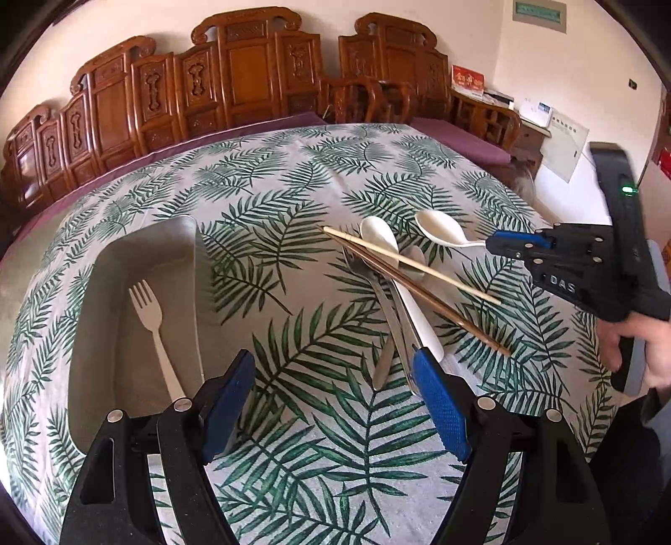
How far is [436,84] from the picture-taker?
107.7 cm

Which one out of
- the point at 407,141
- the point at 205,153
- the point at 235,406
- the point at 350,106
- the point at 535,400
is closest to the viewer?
the point at 235,406

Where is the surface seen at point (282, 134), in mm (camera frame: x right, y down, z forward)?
(-122, -347, 511)

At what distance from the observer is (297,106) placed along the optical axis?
994 mm

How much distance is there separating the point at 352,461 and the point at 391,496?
0.04 m

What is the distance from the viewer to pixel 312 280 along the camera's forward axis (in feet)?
0.76

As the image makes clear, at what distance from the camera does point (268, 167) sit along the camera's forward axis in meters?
0.38

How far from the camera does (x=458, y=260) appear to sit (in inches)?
10.13

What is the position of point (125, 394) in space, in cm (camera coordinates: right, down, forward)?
(-17.1, 8.9, 14.4)

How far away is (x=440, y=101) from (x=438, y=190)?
1316 mm

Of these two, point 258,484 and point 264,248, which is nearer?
point 258,484

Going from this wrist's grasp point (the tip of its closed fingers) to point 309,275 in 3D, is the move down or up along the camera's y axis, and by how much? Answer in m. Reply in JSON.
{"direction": "up", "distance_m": 0.044}

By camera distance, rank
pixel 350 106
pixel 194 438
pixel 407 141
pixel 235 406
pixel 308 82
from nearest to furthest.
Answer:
pixel 194 438, pixel 235 406, pixel 407 141, pixel 350 106, pixel 308 82

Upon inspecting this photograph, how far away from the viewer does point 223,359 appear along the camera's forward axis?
0.17 m

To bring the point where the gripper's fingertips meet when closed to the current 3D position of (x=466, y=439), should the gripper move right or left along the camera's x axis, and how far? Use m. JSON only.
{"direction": "right", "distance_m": 0.042}

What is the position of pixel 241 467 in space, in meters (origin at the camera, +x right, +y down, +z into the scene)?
(-0.060, 0.117, 0.128)

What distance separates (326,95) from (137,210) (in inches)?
38.72

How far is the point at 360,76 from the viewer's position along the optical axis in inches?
24.46

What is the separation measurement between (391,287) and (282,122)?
1.01m

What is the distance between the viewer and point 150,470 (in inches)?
4.38

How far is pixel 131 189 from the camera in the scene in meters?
0.37

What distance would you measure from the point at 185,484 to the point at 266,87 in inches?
51.18

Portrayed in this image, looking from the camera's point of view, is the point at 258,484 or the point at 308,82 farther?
the point at 308,82

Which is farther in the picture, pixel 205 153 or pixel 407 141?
pixel 407 141

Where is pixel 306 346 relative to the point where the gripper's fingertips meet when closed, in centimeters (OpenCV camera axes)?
(-2.1, 1.1, 5.9)

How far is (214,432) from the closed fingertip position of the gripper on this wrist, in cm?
7.5

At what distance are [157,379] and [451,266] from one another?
29.4 centimetres
